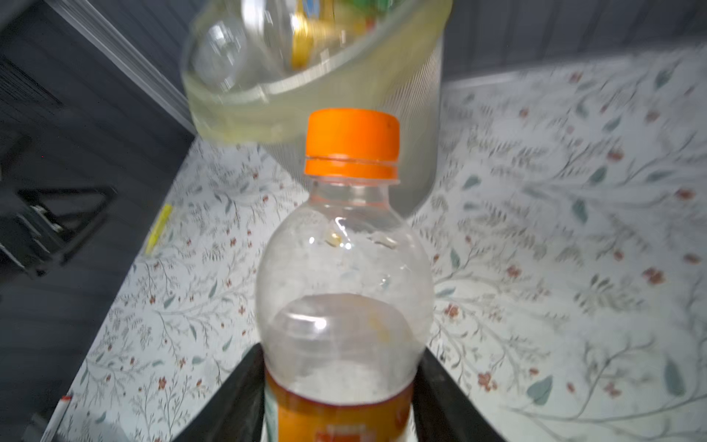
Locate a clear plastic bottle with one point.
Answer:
[345, 267]

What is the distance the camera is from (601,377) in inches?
9.93

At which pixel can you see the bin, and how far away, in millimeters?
(420, 115), 250 millimeters

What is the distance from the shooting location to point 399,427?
77 millimetres

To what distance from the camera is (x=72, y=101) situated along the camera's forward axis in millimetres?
525

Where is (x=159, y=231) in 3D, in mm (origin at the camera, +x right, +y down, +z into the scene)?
(-444, 33, 601)

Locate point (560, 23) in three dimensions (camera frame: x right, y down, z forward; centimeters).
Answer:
(35.1, -29.0, 39.8)

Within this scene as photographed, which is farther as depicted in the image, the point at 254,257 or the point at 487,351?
the point at 254,257

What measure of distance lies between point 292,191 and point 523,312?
16.39 inches

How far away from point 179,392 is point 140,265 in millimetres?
310

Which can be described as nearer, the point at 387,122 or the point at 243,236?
the point at 387,122

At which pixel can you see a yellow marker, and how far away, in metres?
(159, 227), 0.603 metres

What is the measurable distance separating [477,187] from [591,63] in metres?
0.274

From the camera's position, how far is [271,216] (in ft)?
1.645

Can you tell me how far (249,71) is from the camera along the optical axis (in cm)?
21.3

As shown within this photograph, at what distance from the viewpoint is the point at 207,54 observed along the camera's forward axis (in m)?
0.233

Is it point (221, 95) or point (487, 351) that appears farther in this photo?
point (487, 351)

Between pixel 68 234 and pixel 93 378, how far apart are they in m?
0.413

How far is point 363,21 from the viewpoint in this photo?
208 millimetres

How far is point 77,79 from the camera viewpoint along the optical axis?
531 mm
